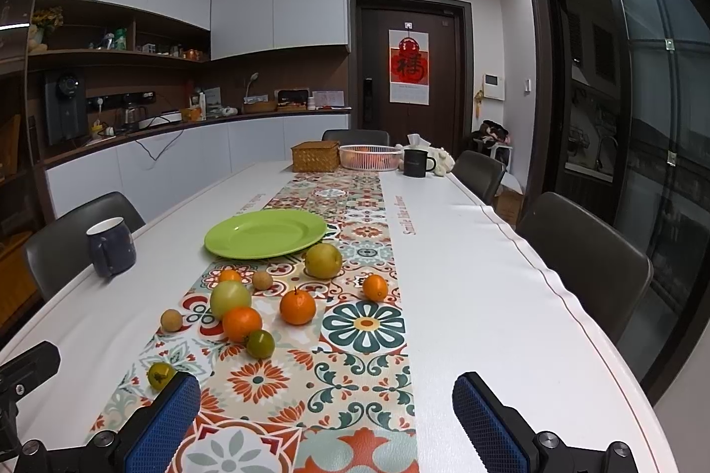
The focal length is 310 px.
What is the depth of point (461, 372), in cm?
26.9
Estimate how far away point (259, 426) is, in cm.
22.6
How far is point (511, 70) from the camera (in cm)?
158.4
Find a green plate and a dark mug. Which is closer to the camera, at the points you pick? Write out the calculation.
Green plate: at (266, 233), depth ≈ 55.8 cm
Dark mug: at (111, 246), depth ≈ 42.4 cm
Compare the depths: 42.4 < 55.8
Closer: dark mug
